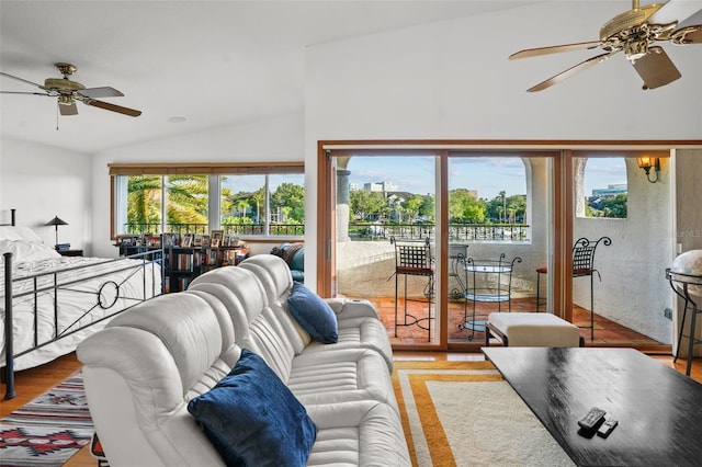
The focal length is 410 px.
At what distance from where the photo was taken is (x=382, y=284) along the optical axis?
13.8 ft

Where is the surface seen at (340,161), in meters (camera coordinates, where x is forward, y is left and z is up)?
(4.06, 0.10, 0.70)

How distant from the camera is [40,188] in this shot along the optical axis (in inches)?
228

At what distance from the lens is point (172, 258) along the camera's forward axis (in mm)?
6250

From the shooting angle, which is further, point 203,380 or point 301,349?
point 301,349

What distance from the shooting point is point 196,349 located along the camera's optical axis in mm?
1482

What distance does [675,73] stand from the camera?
2.19 metres

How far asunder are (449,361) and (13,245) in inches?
194

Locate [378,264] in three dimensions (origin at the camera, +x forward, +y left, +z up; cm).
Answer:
(421, -28, -32)

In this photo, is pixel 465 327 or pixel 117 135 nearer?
pixel 465 327

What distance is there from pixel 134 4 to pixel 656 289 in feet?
16.8

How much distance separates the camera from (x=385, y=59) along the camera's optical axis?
3898mm

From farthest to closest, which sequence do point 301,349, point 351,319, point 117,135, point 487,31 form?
point 117,135
point 487,31
point 351,319
point 301,349

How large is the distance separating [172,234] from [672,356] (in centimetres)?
642

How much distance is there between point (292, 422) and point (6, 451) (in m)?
1.99

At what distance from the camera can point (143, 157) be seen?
6535 mm

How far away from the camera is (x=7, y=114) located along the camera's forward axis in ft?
15.2

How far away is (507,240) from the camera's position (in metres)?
4.15

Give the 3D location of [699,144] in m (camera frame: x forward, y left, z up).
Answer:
(3.87, -3.25, 0.83)

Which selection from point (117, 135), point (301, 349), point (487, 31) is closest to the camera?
point (301, 349)

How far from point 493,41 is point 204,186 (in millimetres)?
4670

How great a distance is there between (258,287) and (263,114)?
4243mm

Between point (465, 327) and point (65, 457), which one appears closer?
point (65, 457)
